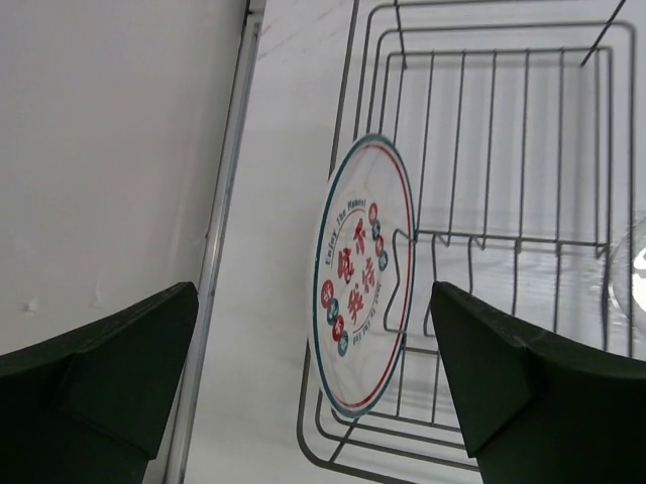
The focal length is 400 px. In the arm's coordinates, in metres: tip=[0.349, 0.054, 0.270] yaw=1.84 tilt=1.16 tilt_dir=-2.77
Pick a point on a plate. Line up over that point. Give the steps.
Plate: pixel (368, 201)
Going straight down, the gripper lands at: (365, 323)
Error right in the picture ≈ 0.010 m
Error up in the picture ≈ 0.083 m
Picture right, in the arm's axes = (cos(yaw), sin(yaw)) = (cos(1.84), sin(1.84)) = (-0.266, 0.964)
Picture up, in the arm's axes = (-sin(yaw), cos(yaw)) = (-0.964, -0.266)
Move = error right × picture right + error up × picture up = 0.010 × (-0.266, 0.964) + 0.083 × (-0.964, -0.266) = (-0.083, -0.012) m
New position = tip + move = (0.349, 0.054) + (-0.083, -0.012) = (0.266, 0.042) m
Length of the move = √((-0.083)² + (-0.012)²) = 0.084 m
Lined up to begin with (within 0.02 m)? 0.084 ≥ 0.02, so no
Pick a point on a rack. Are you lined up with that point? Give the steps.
Rack: pixel (510, 110)
Going straight down, the gripper lands at: (365, 323)
Error right in the picture ≈ 0.144 m
Error up in the picture ≈ 0.212 m
Picture right, in the arm's axes = (cos(yaw), sin(yaw)) = (cos(1.84), sin(1.84)) = (-0.266, 0.964)
Picture up, in the arm's axes = (-sin(yaw), cos(yaw)) = (-0.964, -0.266)
Move = error right × picture right + error up × picture up = 0.144 × (-0.266, 0.964) + 0.212 × (-0.964, -0.266) = (-0.243, 0.082) m
New position = tip + move = (0.349, 0.054) + (-0.243, 0.082) = (0.106, 0.136) m
Length of the move = √((-0.243)² + 0.082²) = 0.256 m
Lined up (within 0.02 m)? 0.256 ≥ 0.02, so no
